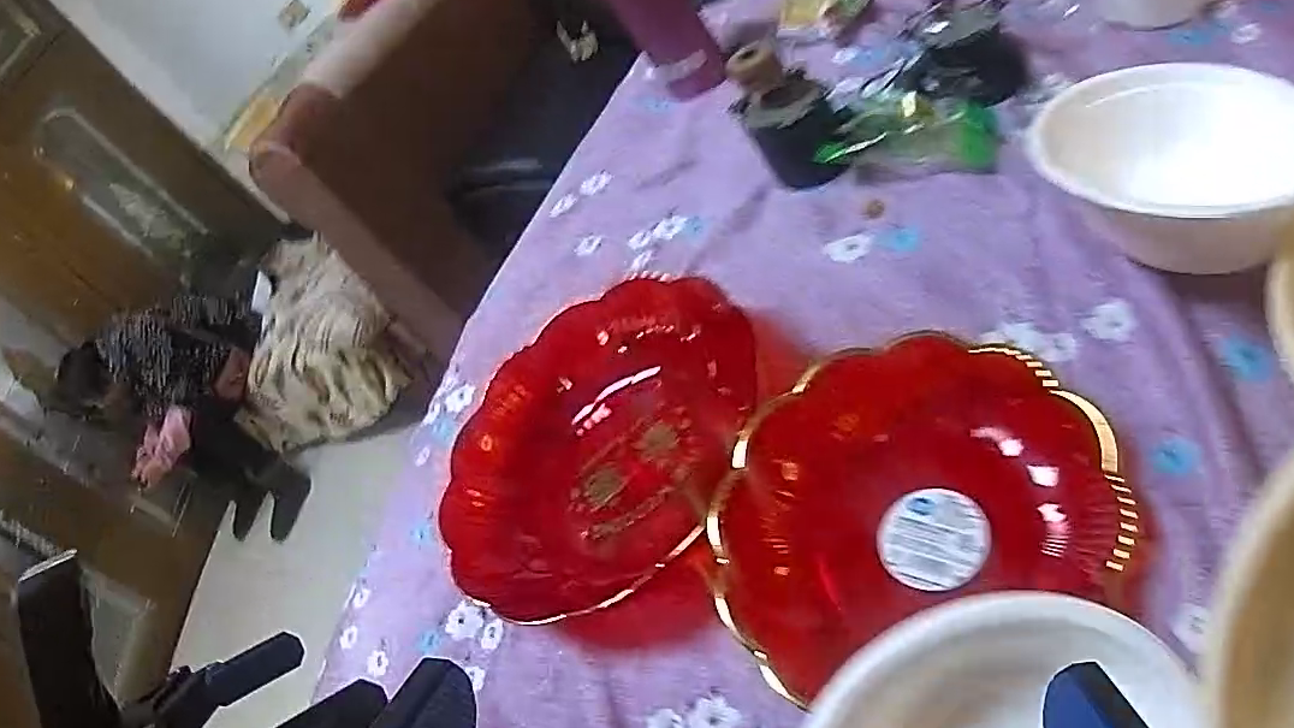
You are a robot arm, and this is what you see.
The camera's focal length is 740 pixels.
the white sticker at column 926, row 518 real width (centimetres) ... 5.0
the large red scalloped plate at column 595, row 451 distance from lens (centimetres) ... 41.9
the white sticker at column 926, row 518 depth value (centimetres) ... 30.9
